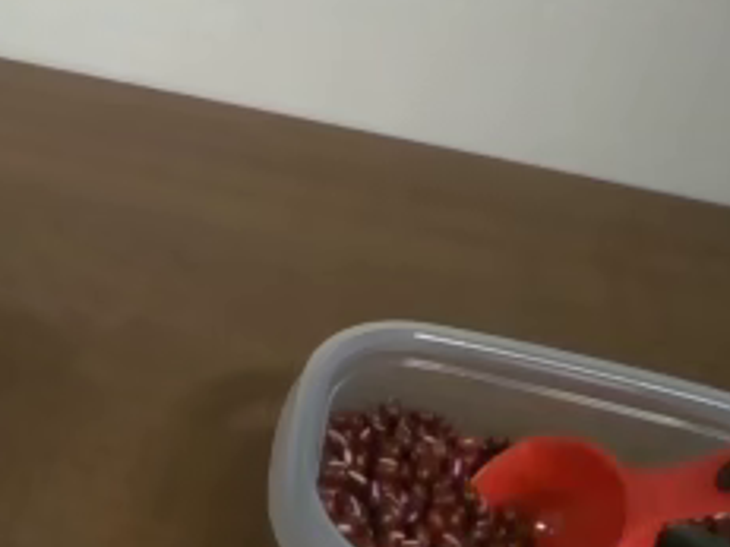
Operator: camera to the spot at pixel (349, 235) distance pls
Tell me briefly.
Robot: 0.520 meters, roughly.
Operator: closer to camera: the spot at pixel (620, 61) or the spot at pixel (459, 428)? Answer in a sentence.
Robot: The spot at pixel (459, 428) is the nearer one.
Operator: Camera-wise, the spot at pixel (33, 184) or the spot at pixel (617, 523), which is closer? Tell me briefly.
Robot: The spot at pixel (617, 523), I think.
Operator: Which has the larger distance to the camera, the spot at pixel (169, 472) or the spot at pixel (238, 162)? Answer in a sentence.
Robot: That's the spot at pixel (238, 162).
